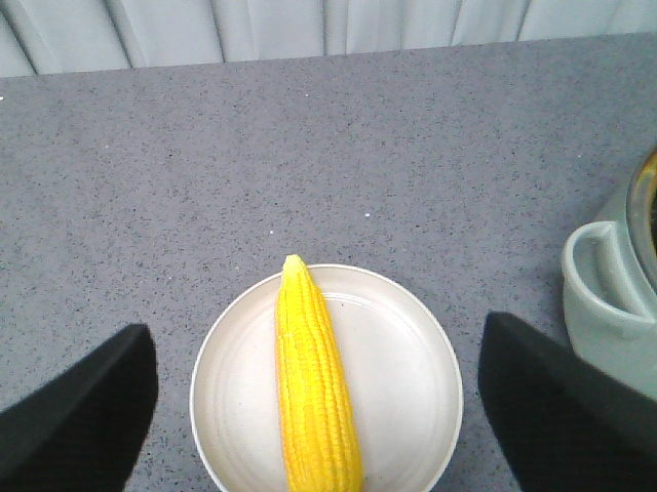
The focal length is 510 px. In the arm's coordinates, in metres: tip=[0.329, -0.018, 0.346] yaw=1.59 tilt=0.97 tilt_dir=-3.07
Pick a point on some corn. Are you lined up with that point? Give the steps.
Corn: at (318, 429)
Spot straight below the gripper: (336, 482)
Error right in the image ≈ -0.011 m
Error up in the image ≈ 0.029 m
Image right, in the arm's axes = (cos(yaw), sin(yaw)) = (cos(1.59), sin(1.59)) = (-0.019, 1.000)
Image up, in the arm's axes = (-sin(yaw), cos(yaw)) = (-1.000, -0.019)
Move = error right × image right + error up × image up = -0.011 × (-0.019, 1.000) + 0.029 × (-1.000, -0.019) = (-0.029, -0.012) m
Goal = tip + move = (0.329, -0.018) + (-0.029, -0.012) = (0.300, -0.030) m
Length of the move = √((-0.029)² + (-0.012)²) = 0.031 m
Lined up (within 0.02 m)? 0.031 ≥ 0.02, so no
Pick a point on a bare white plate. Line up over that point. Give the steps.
Bare white plate: at (400, 363)
Spot straight below the gripper: (336, 482)
Error right in the image ≈ 0.050 m
Error up in the image ≈ 0.085 m
Image right, in the arm's axes = (cos(yaw), sin(yaw)) = (cos(1.59), sin(1.59)) = (-0.019, 1.000)
Image up, in the arm's axes = (-sin(yaw), cos(yaw)) = (-1.000, -0.019)
Move = error right × image right + error up × image up = 0.050 × (-0.019, 1.000) + 0.085 × (-1.000, -0.019) = (-0.086, 0.048) m
Goal = tip + move = (0.329, -0.018) + (-0.086, 0.048) = (0.243, 0.030) m
Length of the move = √((-0.086)² + 0.048²) = 0.098 m
Lined up already (within 0.02 m)? 0.098 ≥ 0.02, so no
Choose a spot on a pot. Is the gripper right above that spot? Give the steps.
Pot: at (610, 256)
Spot straight below the gripper: (336, 482)
Error right in the image ≈ 0.170 m
Error up in the image ≈ 0.114 m
Image right, in the arm's axes = (cos(yaw), sin(yaw)) = (cos(1.59), sin(1.59)) = (-0.019, 1.000)
Image up, in the arm's axes = (-sin(yaw), cos(yaw)) = (-1.000, -0.019)
Move = error right × image right + error up × image up = 0.170 × (-0.019, 1.000) + 0.114 × (-1.000, -0.019) = (-0.117, 0.168) m
Goal = tip + move = (0.329, -0.018) + (-0.117, 0.168) = (0.212, 0.150) m
Length of the move = √((-0.117)² + 0.168²) = 0.205 m
Lined up (within 0.02 m)? 0.205 ≥ 0.02, so no
